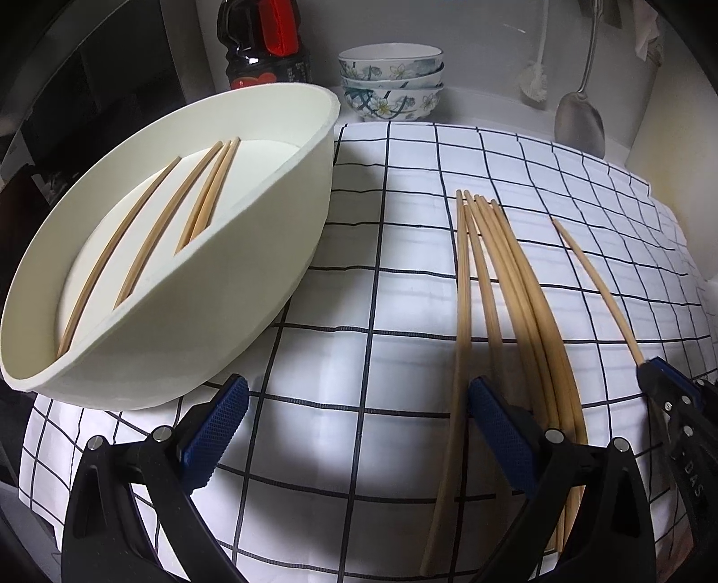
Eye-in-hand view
estimated 3D distance, the white tray located at (x=251, y=251) to the spot at pixel (x=399, y=260) (centimeters):
9.7
depth to the white tray located at (x=251, y=251) (centimeters):
7.9
the checked cloth located at (x=403, y=278) depth value (centimeters):
15.0
the spot at pixel (x=503, y=352) depth (centimeters):
12.3
